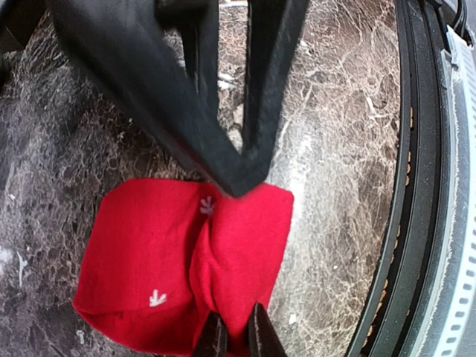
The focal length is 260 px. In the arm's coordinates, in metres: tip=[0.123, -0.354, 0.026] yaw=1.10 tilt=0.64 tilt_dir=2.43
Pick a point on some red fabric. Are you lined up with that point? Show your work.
Red fabric: pixel (159, 242)
Spot straight below the gripper: (237, 312)
Gap right in the picture ≈ -0.029 m
Gap up in the picture ≈ 0.029 m
Picture right, in the arm's axes = (cos(yaw), sin(yaw)) = (cos(1.10), sin(1.10)) = (0.454, 0.891)
Picture up, in the arm's axes = (-sin(yaw), cos(yaw)) = (-0.891, 0.454)
Move = gap right · picture right + gap up · picture up = -0.029 · (0.454, 0.891) + 0.029 · (-0.891, 0.454) = (-0.039, -0.013) m
Goal = tip + move = (0.123, -0.354) + (-0.039, -0.013) = (0.084, -0.367) m
Length of the move = √((-0.039)² + (-0.013)²) = 0.041 m
Lined up (within 0.02 m)? 0.041 ≥ 0.02, so no
